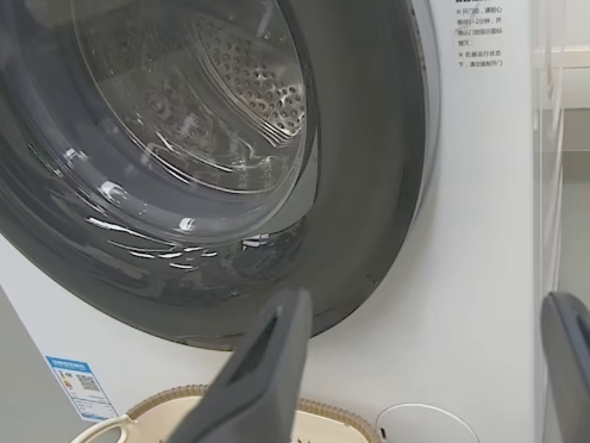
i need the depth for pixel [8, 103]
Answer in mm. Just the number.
561
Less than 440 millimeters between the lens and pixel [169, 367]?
No.
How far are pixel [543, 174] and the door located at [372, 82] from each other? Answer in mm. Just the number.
172
